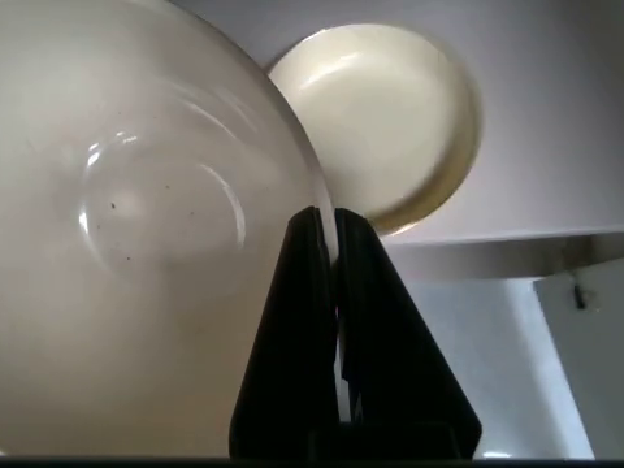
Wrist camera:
Query: Between point [408, 181] and point [193, 441], what's closest to the camera? Tell me briefly.
Result: Point [193, 441] is the nearer one.
Query: Give me the depth of the small cream dish at [384, 124]. No need to be exact. Tell me briefly.
Result: About 269 mm from the camera.
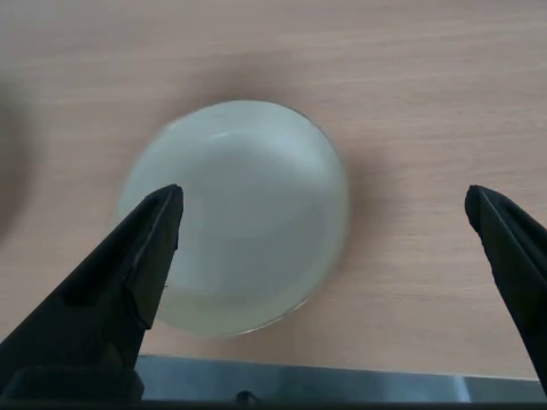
Query: Between point [487, 339] and point [313, 64], what's closest to the camera? Tell me briefly.
Result: Point [487, 339] is the nearer one.
Query: Give me the depth of the shallow dish at [231, 216]. No need to be exact. Tell me briefly.
Result: About 242 mm from the camera.
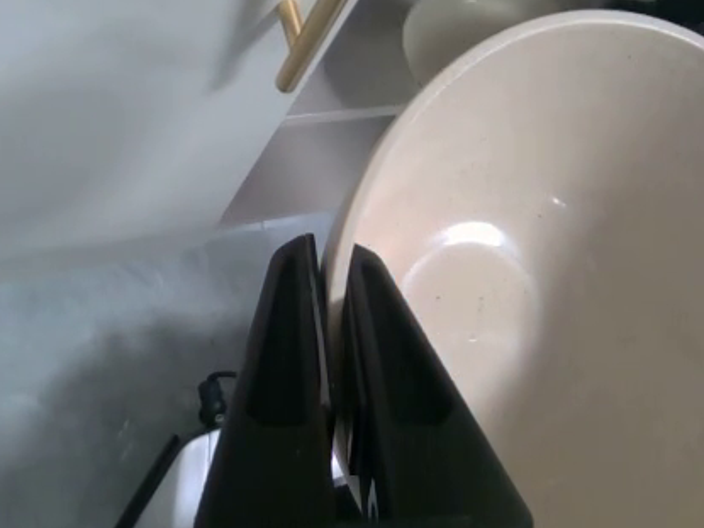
Query: Between point [58, 484] and point [172, 270], what's closest to the camera? Tell me briefly.
Result: Point [58, 484] is the nearer one.
Query: Give me the depth of point [195, 454]. No need to be exact. Tell me briefly.
Result: About 523 mm from the camera.
